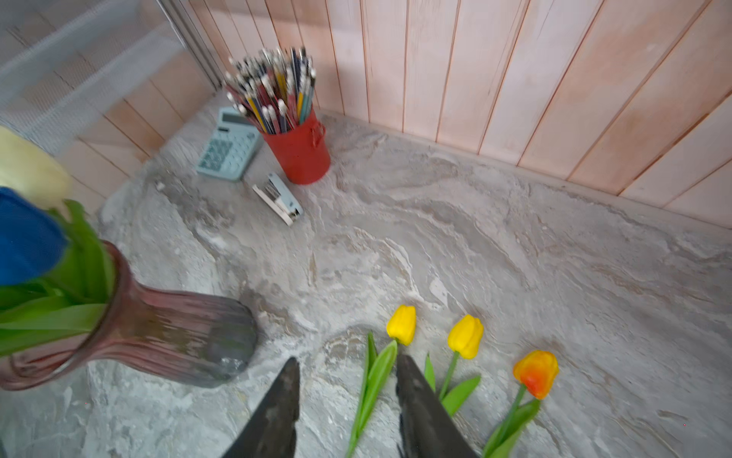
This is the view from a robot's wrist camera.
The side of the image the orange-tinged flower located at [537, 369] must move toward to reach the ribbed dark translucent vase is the left.
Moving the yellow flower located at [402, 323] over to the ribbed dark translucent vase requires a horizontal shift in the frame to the left.
